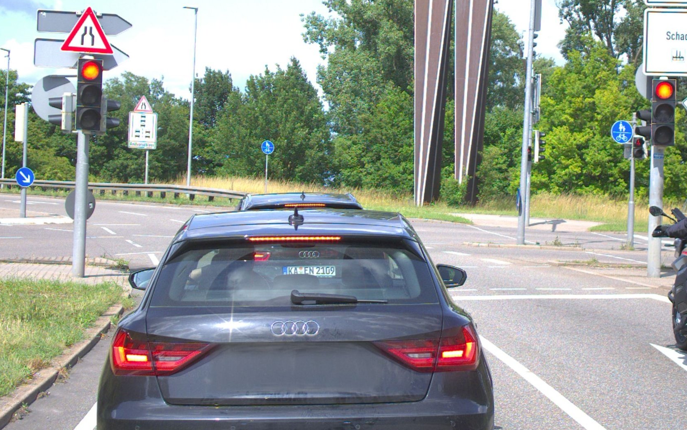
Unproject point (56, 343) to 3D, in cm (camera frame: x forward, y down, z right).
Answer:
(1235, 112, -252)

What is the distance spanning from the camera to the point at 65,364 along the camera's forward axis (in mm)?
11524

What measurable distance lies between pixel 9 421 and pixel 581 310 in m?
9.71

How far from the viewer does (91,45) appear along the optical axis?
72.5 ft

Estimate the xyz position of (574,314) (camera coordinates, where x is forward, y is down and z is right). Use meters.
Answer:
(16.52, 1.17, 2.72)

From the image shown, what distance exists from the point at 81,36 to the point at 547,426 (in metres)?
14.8

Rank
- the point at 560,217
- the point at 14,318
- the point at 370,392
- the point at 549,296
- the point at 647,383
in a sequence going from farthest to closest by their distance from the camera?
the point at 560,217 → the point at 549,296 → the point at 14,318 → the point at 647,383 → the point at 370,392

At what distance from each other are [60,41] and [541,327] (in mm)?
10450

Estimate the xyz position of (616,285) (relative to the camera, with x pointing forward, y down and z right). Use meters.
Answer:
(21.27, 1.05, 4.14)

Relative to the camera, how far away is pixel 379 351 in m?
5.77

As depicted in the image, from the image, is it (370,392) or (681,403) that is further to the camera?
(681,403)

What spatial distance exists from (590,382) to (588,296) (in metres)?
8.13

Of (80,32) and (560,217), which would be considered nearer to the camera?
(80,32)

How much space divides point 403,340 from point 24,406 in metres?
4.29

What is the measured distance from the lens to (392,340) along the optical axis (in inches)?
231

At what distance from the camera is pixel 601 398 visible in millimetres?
10244

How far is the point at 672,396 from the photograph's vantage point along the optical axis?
1038cm

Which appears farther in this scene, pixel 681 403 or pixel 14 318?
pixel 14 318

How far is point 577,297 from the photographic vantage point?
18.9 m

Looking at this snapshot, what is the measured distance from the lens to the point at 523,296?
748 inches

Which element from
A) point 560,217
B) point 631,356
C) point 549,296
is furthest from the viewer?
point 560,217

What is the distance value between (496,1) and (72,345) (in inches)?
2090

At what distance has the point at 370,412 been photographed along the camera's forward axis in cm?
563
